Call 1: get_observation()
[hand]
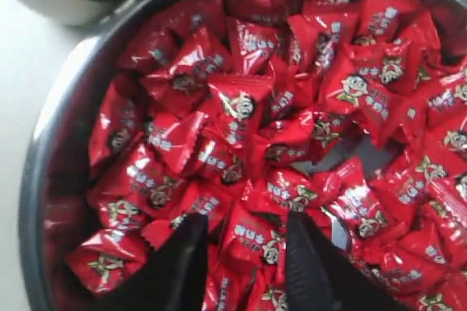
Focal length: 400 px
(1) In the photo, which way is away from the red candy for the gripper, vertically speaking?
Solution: Down
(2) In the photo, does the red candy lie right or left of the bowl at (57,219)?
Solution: Right
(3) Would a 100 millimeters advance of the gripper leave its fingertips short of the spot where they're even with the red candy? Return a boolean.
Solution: False
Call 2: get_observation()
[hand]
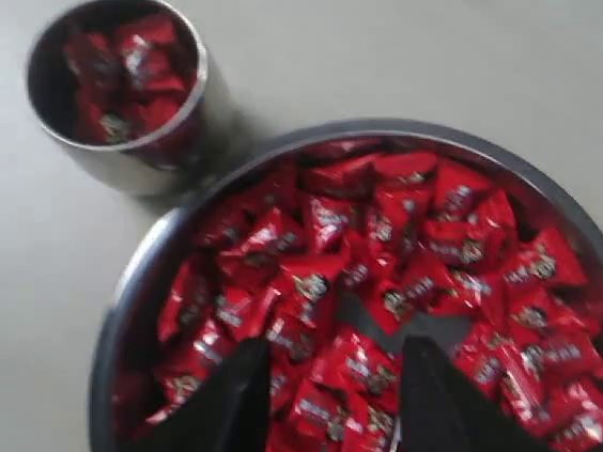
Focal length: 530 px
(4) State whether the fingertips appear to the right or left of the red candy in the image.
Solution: Left
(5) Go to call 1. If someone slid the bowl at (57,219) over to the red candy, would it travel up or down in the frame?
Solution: Up
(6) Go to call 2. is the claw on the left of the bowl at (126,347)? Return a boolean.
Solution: False
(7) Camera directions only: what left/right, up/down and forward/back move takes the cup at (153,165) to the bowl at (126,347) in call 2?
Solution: Left: 16 millimeters, down: 74 millimeters and forward: 14 millimeters
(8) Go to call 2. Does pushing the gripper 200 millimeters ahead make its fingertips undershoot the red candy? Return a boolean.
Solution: False
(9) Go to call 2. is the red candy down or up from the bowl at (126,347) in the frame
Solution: Up
